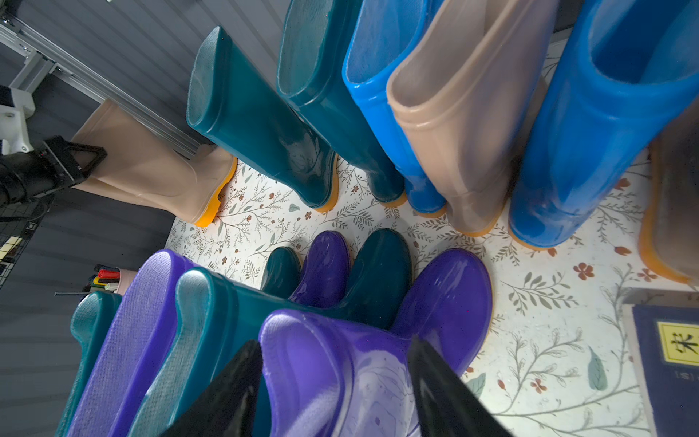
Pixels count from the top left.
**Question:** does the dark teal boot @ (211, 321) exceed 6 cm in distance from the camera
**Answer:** yes

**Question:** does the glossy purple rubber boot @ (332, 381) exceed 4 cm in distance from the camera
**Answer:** yes

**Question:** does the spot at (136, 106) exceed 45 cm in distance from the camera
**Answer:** yes

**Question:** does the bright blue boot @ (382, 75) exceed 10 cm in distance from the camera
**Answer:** yes

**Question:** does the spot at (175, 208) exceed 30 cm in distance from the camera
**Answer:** yes

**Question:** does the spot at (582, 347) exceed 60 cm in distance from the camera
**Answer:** no

